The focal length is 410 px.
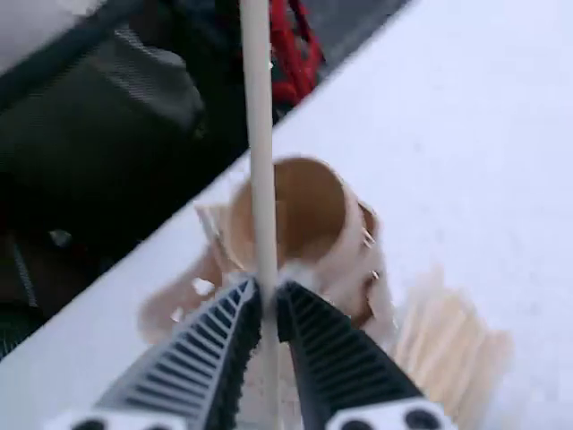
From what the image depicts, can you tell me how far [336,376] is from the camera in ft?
0.31

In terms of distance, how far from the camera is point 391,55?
485mm

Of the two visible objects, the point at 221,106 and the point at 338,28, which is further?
the point at 338,28

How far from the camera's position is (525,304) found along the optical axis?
13.07 inches

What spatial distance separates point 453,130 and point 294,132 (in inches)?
6.67

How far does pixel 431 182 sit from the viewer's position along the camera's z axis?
0.40m

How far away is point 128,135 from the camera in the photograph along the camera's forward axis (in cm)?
58.0

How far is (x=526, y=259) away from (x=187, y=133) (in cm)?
48.1

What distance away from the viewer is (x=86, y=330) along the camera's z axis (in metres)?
0.43

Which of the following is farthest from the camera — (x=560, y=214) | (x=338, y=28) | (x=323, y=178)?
(x=338, y=28)

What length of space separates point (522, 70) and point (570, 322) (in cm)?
26.1

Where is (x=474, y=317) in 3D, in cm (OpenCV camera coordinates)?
(16.0, 8.8, 33.4)

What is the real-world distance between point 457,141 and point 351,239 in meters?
0.27

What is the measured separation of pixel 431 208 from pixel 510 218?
2.63 inches

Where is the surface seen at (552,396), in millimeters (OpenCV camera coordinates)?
(203, 138, 299)

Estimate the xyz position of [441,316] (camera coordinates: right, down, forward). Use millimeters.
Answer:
(136, 89, 339)

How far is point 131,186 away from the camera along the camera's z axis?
2.073 feet

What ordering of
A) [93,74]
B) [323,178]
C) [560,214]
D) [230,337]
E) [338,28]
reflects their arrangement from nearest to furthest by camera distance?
[230,337], [323,178], [560,214], [93,74], [338,28]

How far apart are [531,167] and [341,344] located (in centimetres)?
36.1

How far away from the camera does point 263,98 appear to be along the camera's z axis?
0.347 feet

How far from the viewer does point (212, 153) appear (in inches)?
27.43

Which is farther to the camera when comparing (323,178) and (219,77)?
(219,77)
